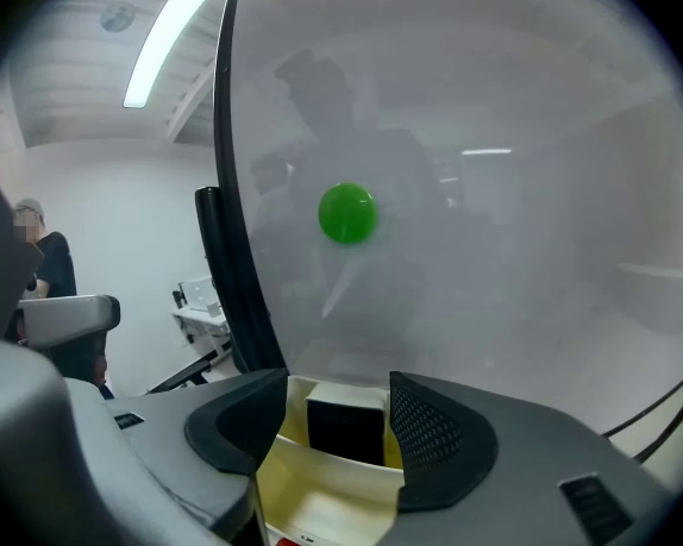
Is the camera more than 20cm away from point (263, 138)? no
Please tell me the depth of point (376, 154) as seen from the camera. 7.8cm
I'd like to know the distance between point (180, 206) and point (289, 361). 256.8cm
